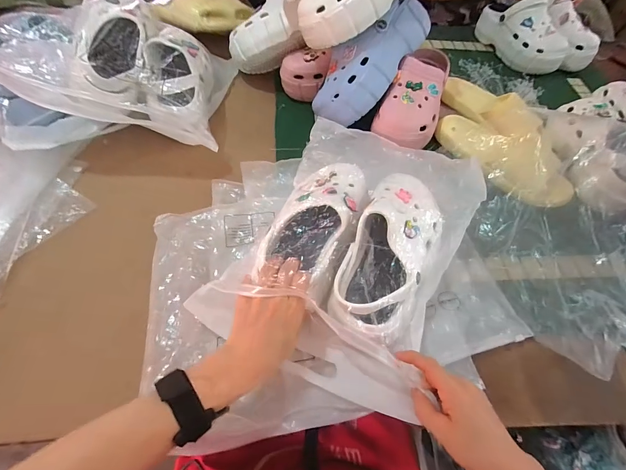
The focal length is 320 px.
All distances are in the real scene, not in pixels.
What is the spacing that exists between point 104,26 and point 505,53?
35.36 inches

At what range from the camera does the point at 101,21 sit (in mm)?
517

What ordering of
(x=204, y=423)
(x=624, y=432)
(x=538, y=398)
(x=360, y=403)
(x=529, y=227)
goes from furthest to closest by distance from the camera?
(x=624, y=432), (x=529, y=227), (x=538, y=398), (x=360, y=403), (x=204, y=423)

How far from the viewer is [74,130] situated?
0.577 m

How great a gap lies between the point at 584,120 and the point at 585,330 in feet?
1.444

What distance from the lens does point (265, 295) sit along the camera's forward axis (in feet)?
1.112

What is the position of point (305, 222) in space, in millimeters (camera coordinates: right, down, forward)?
(-9, -15, 385)

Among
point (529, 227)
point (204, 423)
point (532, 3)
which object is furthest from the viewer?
point (532, 3)

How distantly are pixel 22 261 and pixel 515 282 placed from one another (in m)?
0.710

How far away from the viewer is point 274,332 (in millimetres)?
320

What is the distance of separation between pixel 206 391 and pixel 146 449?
0.055 meters

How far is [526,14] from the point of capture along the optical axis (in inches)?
30.83

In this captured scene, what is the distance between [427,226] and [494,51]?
746mm

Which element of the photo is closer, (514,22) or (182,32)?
(182,32)

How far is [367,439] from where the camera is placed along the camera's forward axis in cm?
51.4

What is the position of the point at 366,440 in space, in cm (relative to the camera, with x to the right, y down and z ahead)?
(8.8, 33.5, 51.3)

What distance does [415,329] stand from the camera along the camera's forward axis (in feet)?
1.261

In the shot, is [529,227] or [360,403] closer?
[360,403]

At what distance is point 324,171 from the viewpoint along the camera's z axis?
0.470 meters

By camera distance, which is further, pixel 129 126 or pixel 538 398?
pixel 129 126

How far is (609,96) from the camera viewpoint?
67.5 cm

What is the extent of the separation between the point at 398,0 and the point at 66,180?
637 millimetres

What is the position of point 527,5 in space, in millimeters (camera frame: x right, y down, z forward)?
(538, -574, 786)
